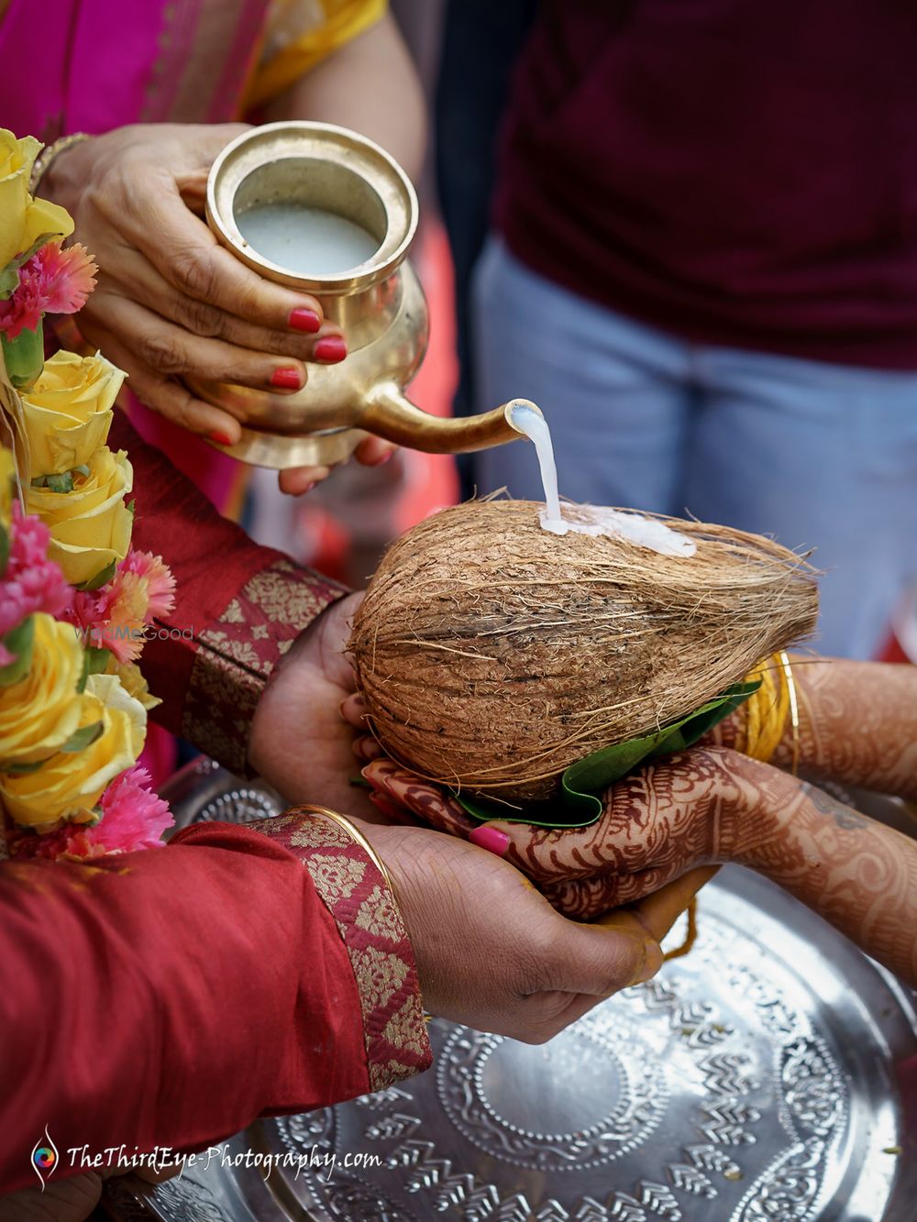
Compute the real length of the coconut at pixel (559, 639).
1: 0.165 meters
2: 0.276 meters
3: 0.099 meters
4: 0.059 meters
1
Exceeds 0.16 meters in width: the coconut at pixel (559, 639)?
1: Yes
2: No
2
